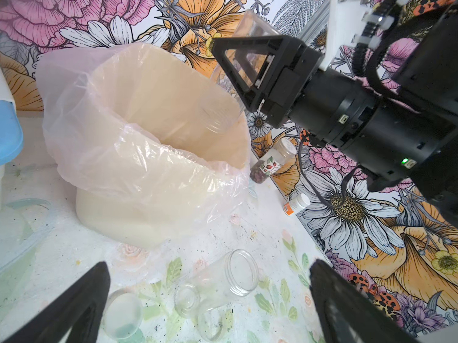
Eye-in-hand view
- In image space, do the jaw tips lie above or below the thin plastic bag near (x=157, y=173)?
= below
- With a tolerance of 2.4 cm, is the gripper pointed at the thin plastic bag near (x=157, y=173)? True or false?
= false
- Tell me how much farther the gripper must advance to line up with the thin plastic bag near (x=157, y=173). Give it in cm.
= 12
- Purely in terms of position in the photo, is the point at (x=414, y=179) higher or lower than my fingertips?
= higher
